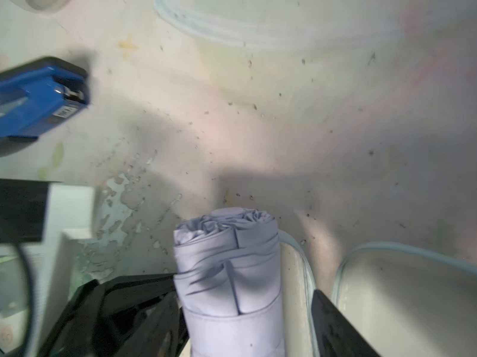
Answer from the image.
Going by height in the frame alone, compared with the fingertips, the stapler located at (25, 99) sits higher.
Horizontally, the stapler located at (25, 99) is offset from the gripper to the left.
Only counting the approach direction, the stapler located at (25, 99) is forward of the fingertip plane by 15.1 cm.
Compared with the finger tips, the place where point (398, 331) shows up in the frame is lower.
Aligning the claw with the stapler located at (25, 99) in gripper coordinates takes 21.6 cm to the left and 7.0 cm up.
